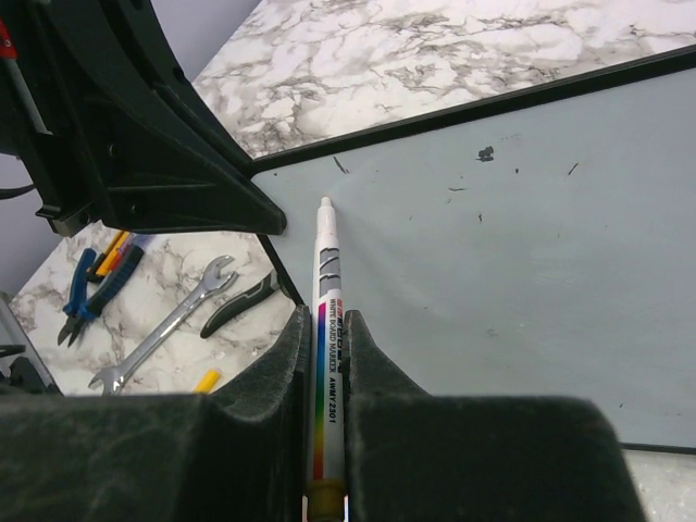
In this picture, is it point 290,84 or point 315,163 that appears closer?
point 315,163

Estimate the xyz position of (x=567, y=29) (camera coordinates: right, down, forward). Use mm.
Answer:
(221, -240, 431)

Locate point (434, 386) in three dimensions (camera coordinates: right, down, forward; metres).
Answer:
(0.048, 0.070, 0.245)

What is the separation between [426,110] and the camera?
46.2cm

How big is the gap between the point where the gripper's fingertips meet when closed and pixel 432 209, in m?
0.060

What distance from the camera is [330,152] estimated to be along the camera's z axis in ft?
0.562

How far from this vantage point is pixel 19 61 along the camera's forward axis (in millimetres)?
149

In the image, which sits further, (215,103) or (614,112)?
(215,103)

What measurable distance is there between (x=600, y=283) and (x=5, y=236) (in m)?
0.819

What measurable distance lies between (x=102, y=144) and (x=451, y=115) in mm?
145

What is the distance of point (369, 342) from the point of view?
0.372 ft

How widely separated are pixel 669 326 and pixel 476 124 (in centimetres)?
12.1

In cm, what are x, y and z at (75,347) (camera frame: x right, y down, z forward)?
(-34.9, 10.5, 53.4)

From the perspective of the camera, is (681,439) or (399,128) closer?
(399,128)

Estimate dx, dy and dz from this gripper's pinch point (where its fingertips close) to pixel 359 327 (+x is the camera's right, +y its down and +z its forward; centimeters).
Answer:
(0.8, -0.1, -2.2)

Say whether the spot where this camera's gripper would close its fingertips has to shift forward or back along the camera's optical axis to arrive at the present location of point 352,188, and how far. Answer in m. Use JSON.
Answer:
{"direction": "forward", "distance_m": 0.028}

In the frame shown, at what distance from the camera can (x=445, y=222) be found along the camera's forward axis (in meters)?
0.173

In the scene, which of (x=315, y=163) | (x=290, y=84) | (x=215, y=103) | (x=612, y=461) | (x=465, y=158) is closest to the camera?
(x=612, y=461)

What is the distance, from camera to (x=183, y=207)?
203mm

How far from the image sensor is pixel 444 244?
0.180 m

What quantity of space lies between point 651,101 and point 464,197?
6.4cm

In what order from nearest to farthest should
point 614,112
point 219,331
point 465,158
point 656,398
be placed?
point 614,112, point 465,158, point 656,398, point 219,331

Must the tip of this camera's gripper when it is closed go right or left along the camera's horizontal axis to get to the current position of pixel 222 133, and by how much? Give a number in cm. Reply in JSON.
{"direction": "left", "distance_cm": 5.4}

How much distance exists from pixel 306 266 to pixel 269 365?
0.119m

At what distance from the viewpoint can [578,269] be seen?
17.0cm

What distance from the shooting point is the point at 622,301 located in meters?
0.175

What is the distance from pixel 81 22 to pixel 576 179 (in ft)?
0.609
